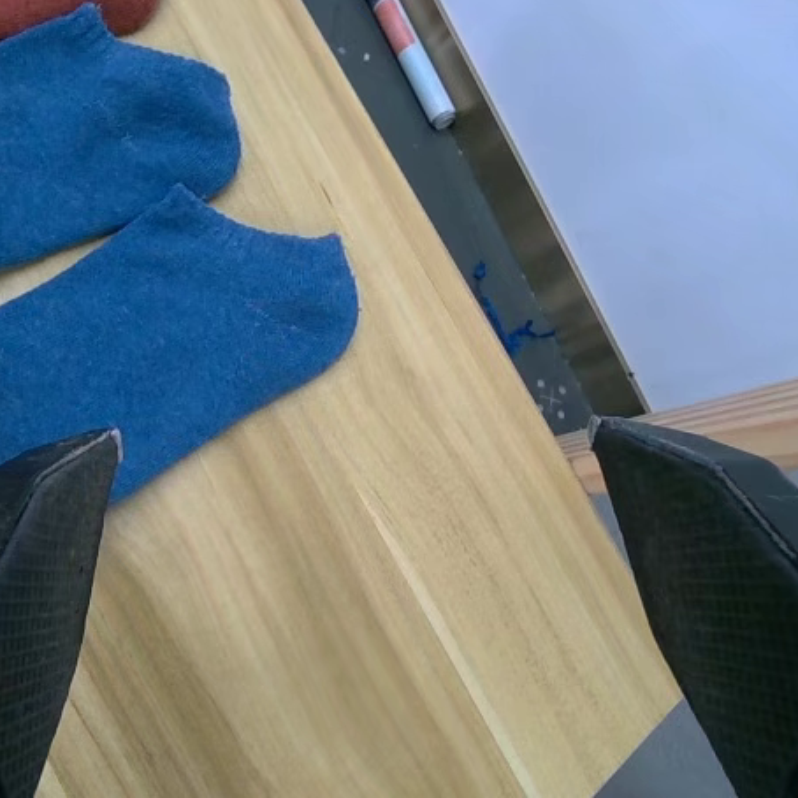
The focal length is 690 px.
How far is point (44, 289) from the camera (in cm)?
23.0
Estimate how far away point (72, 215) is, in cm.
24.6
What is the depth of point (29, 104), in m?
0.254
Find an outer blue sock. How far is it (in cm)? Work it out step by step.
Pixel: (123, 350)
Endpoints: (70, 267), (188, 453)
Span in the image = sqrt((188 - 70)**2 + (453 - 267)**2) = 220 px
Actual span ~ 7.6 cm
Distance = focal length * actual span / span in the image = 690 * 7.6 / 220 = 23.8 cm
